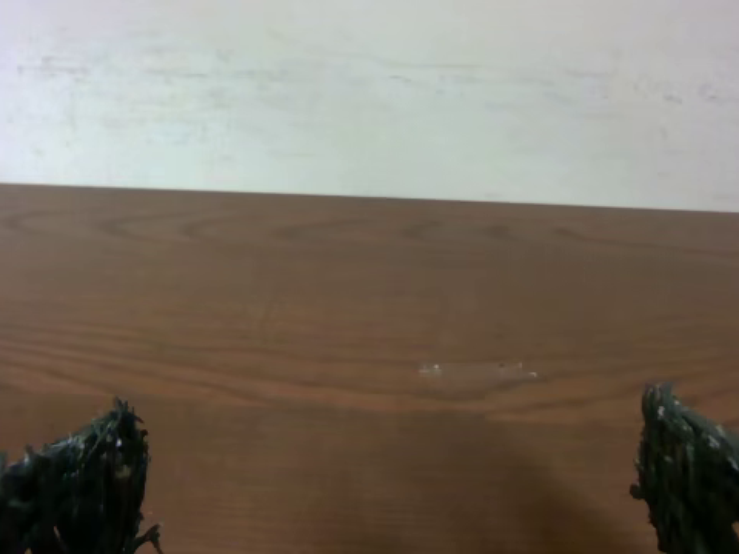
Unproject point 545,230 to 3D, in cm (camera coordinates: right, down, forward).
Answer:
(19.3, -5.1, 54.1)

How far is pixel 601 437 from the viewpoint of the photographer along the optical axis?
0.303 m

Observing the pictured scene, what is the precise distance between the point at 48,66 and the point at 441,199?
0.477 meters

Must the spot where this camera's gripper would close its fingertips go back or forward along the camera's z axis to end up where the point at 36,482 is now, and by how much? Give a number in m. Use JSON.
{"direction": "back", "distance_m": 0.022}

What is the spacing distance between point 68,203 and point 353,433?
49.0cm

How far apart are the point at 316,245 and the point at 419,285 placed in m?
0.125

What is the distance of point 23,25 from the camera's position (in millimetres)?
549

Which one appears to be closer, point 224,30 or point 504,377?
point 504,377

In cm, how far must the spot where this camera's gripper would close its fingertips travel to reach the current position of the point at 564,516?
21.3

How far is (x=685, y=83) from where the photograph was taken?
0.525m

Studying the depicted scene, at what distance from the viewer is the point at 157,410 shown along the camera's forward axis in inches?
12.77

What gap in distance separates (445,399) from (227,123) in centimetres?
42.5

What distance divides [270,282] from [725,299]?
404 mm

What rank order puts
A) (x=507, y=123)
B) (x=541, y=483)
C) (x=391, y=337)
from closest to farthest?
(x=541, y=483) → (x=391, y=337) → (x=507, y=123)

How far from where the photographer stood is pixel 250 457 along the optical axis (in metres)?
0.292

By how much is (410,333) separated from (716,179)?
1.474 feet

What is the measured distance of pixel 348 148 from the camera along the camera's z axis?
1.941 feet

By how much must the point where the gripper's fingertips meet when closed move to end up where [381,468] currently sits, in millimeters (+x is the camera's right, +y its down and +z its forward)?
(5, 75, 191)

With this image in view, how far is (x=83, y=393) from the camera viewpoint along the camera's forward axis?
0.337m

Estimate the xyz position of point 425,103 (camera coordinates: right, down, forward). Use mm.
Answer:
(64, -195, 558)

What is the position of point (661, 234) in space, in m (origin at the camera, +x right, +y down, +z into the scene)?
(0.319, -0.046, 0.534)

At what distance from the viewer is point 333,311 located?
16.38 inches

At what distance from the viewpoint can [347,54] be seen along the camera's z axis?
537mm

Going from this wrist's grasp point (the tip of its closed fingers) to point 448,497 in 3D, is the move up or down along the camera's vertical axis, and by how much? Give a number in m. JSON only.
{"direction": "down", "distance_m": 0.085}

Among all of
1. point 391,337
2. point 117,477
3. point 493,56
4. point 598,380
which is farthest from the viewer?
point 493,56

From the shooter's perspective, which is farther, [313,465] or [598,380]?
[598,380]

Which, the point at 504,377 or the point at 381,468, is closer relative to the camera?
the point at 381,468
